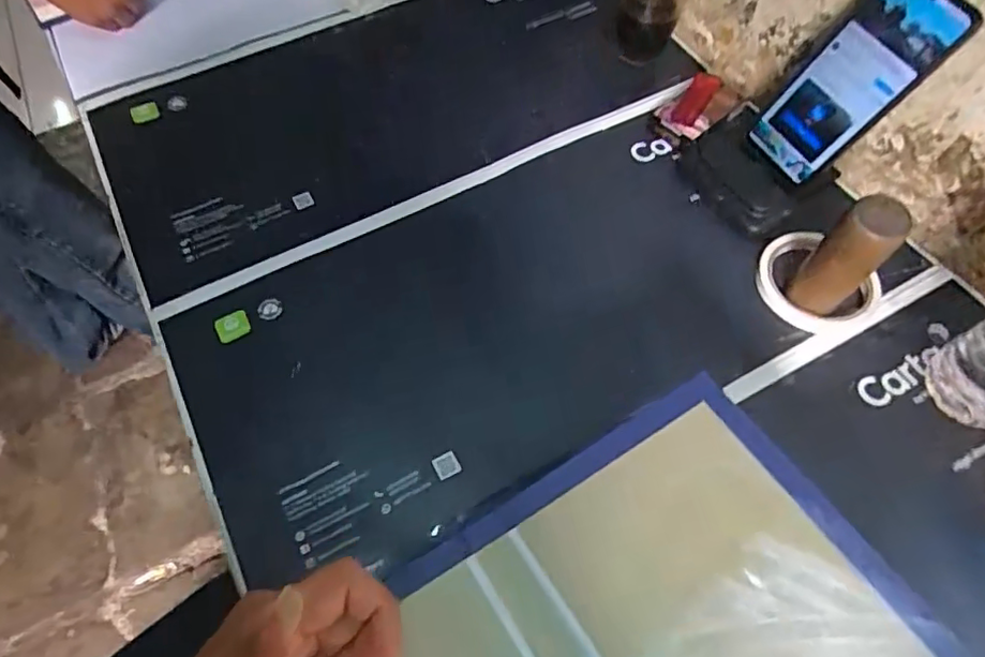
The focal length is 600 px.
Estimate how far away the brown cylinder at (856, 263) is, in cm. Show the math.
Opposite edges: (900, 201), (796, 308)
Actual size ≈ 11.4 cm
Size in pixels = sqrt((900 - 796)^2 + (308 - 201)^2) = 149 px
Distance from the camera = focal length * actual size / size in pixels = 600 * 11.4 / 149 = 45.9 cm
